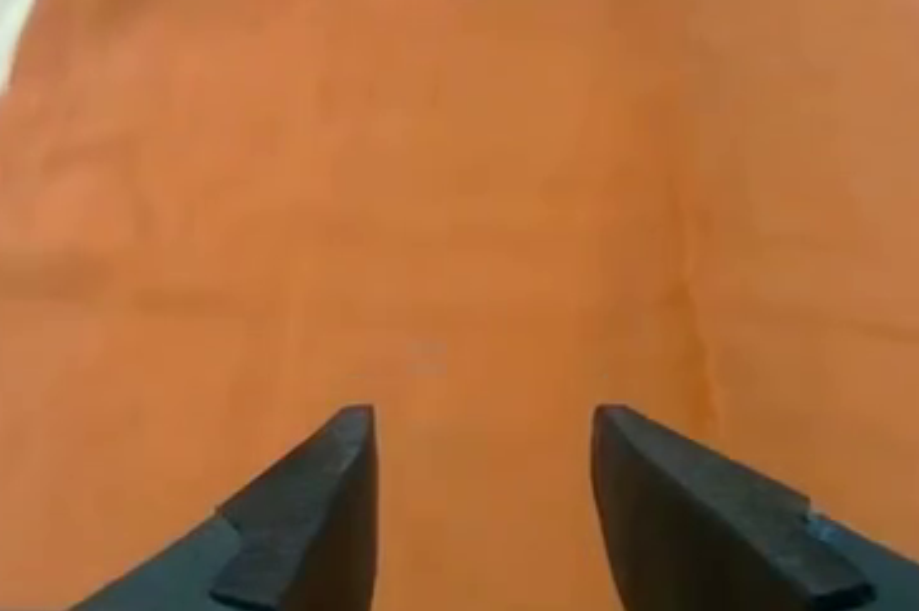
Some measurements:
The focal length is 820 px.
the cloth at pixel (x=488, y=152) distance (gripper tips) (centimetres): 17
